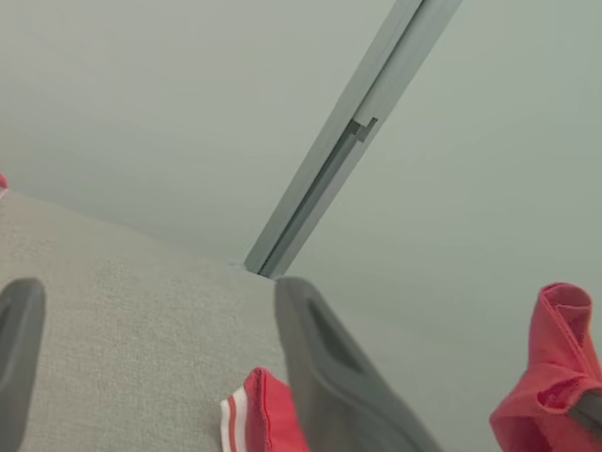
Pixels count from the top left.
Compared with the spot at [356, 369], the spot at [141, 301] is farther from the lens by 287 millimetres.
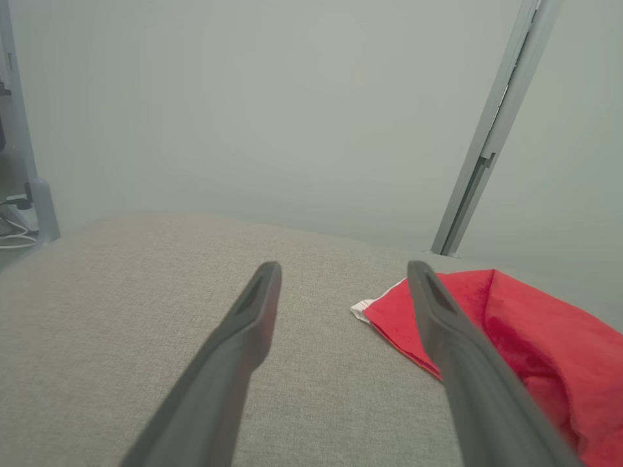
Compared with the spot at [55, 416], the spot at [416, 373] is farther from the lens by 48 millimetres.
